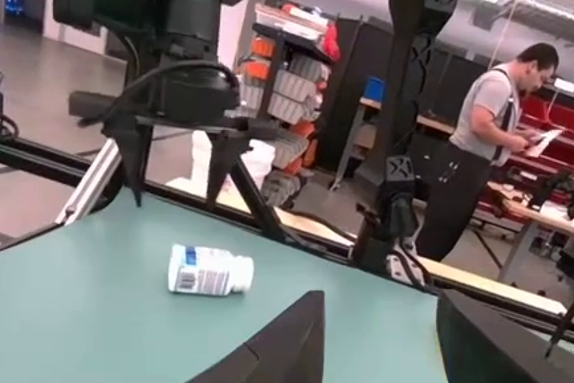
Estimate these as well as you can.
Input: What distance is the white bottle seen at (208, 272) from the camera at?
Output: It's 0.449 m away.
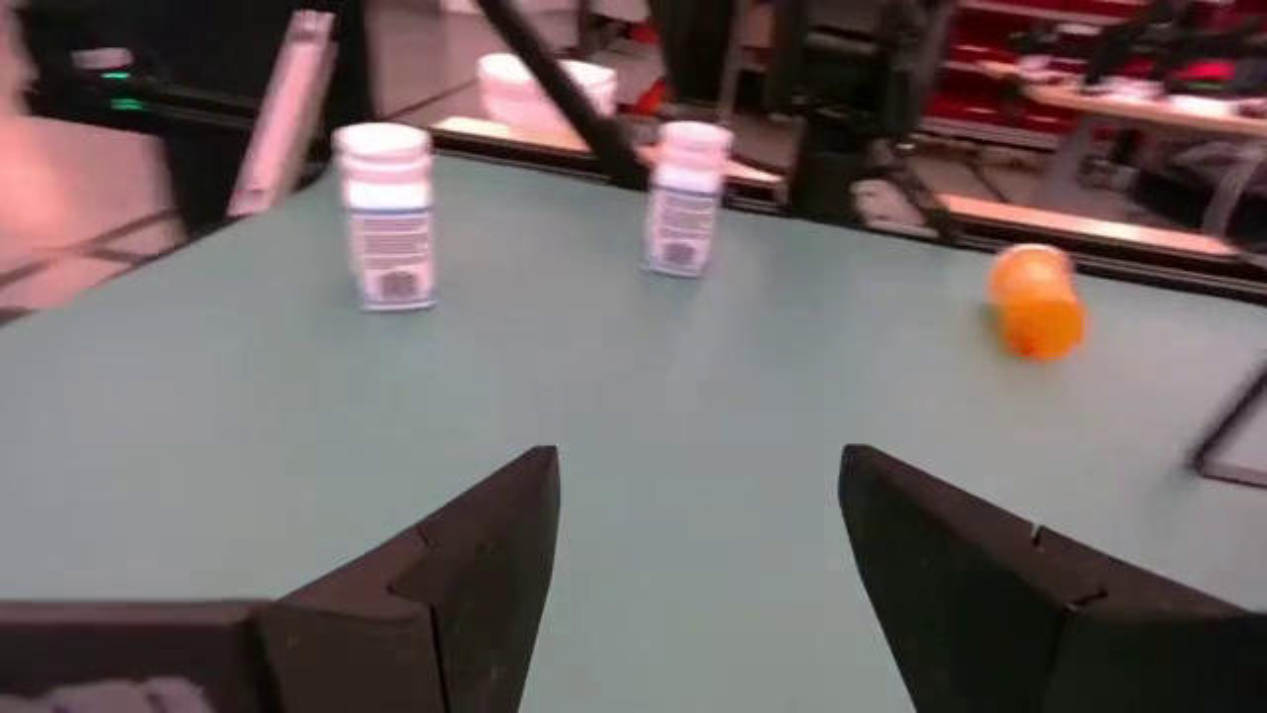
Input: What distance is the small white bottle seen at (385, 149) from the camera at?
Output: It's 0.289 m away.
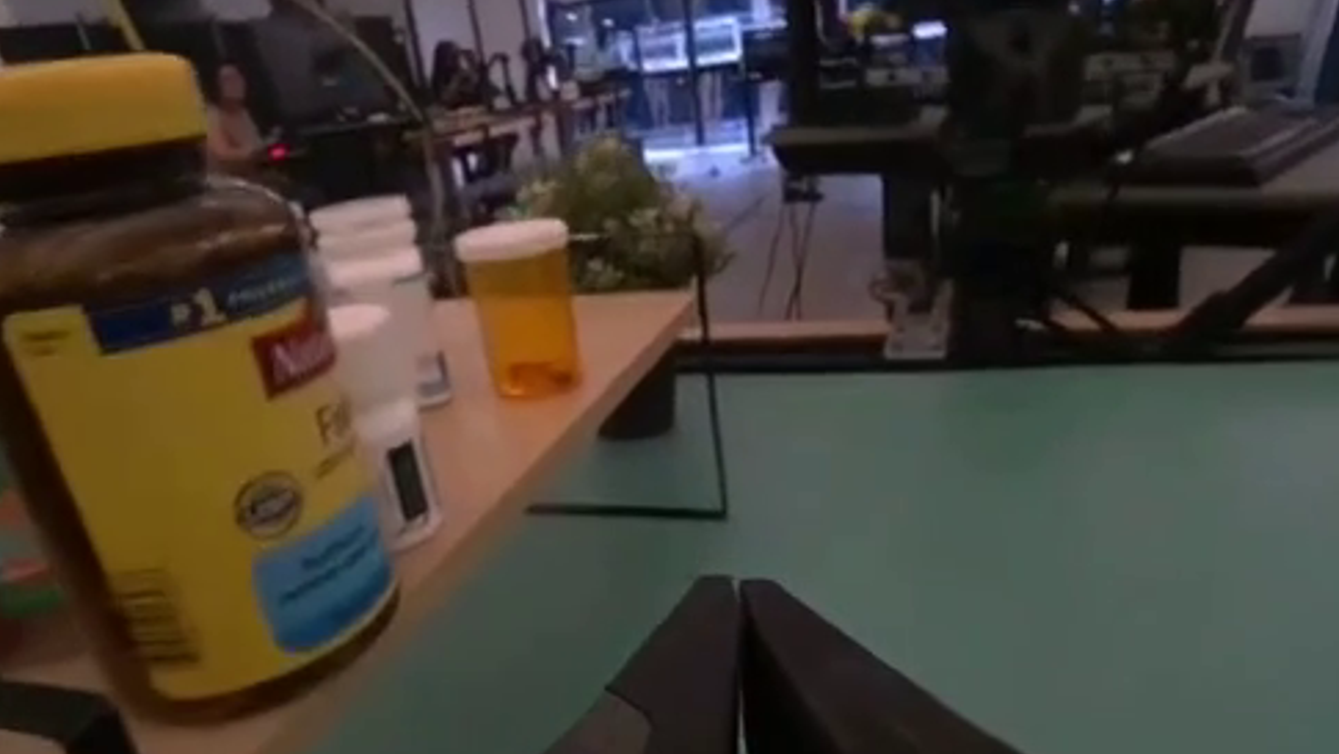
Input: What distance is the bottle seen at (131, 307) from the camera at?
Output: It's 0.164 m away.
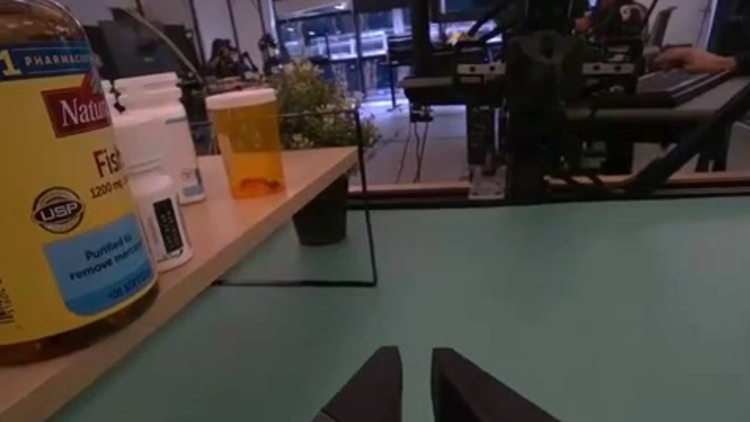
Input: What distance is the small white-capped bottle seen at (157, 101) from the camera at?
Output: It's 0.327 m away.
